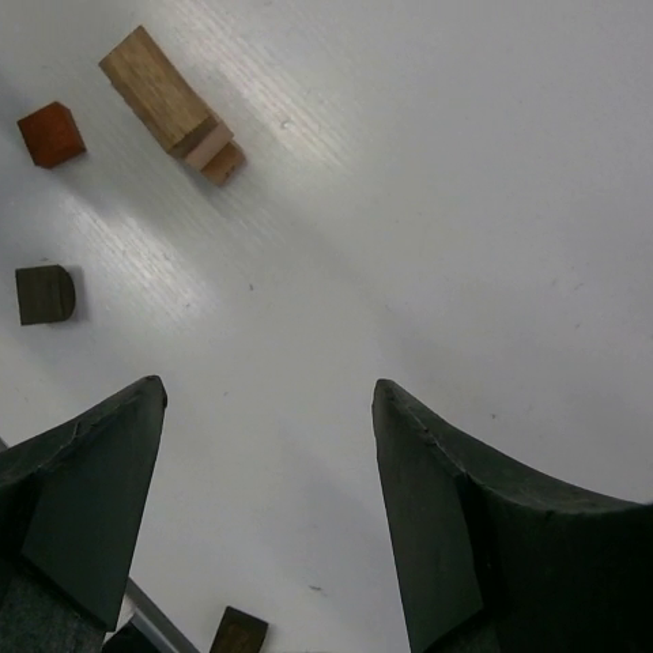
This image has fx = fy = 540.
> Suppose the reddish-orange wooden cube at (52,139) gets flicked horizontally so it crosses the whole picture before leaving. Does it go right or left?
right
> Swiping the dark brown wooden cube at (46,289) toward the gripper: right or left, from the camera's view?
right
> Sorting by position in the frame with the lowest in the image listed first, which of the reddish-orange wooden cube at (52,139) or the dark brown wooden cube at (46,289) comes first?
the dark brown wooden cube
